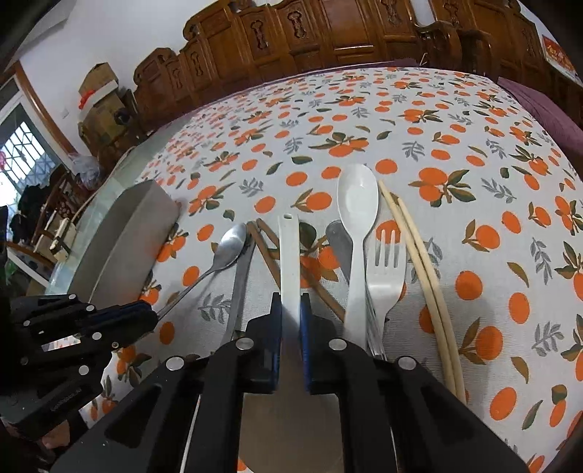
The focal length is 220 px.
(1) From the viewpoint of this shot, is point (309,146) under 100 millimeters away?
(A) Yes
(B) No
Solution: (B)
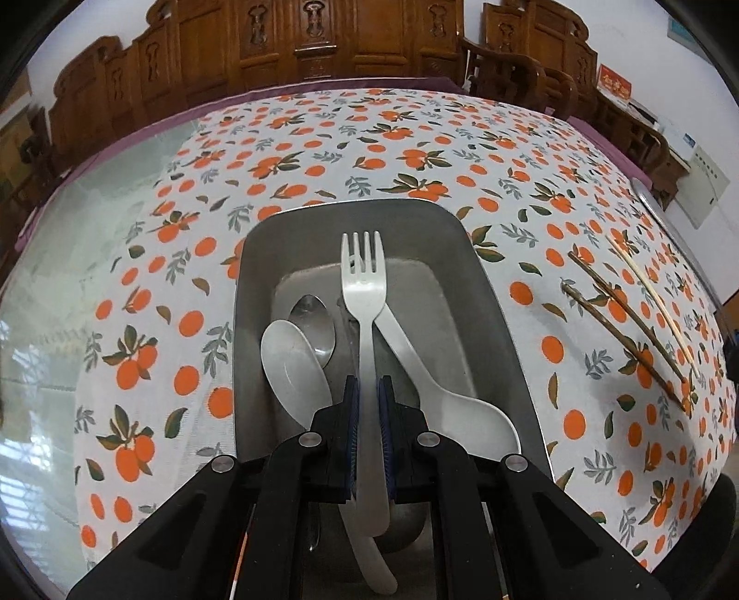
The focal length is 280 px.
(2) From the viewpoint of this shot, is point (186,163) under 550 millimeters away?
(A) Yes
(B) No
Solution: (A)
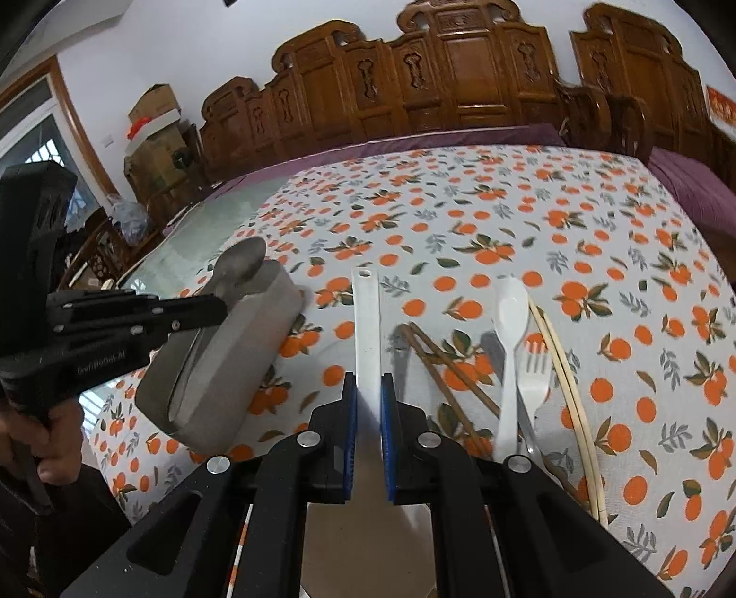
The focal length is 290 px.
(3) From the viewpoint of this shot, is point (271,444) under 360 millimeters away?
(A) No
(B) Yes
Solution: (B)
